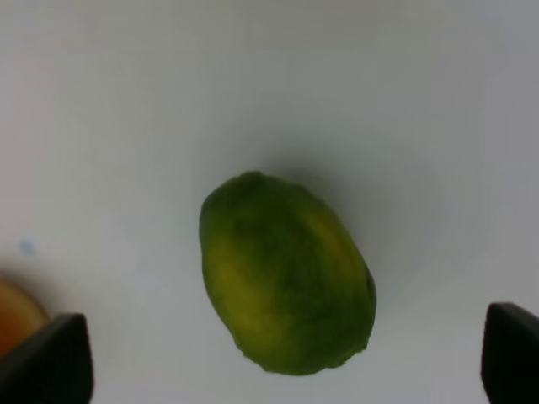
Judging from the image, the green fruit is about 8.6 centimeters long.
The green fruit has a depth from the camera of 18.8 centimeters.
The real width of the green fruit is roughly 6.0 centimeters.
